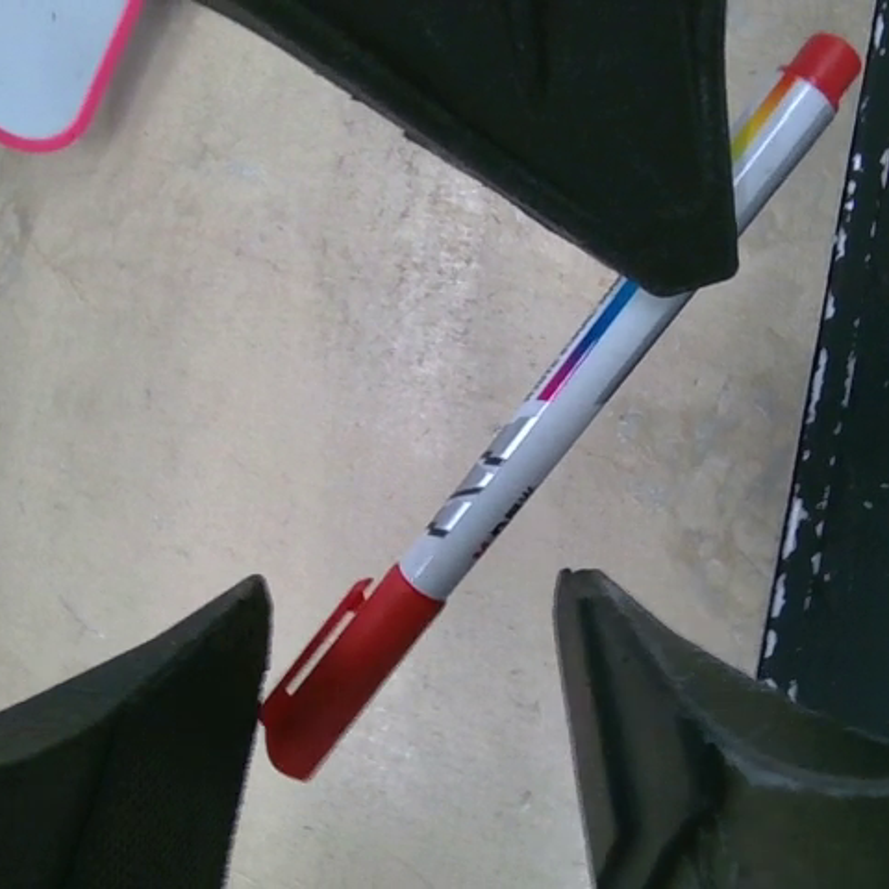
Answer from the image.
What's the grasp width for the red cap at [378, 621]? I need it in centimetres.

Approximately 1.4 centimetres

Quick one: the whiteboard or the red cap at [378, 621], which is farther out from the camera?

The whiteboard

